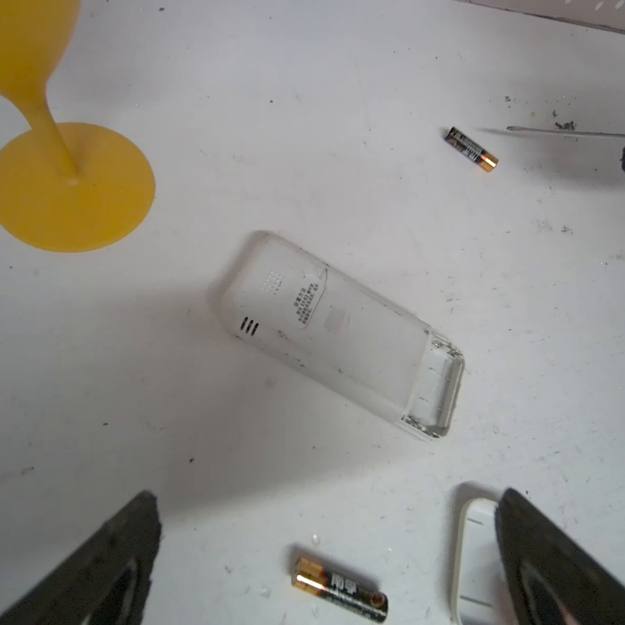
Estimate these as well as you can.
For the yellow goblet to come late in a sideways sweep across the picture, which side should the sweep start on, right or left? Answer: right
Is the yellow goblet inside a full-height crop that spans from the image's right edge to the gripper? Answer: no
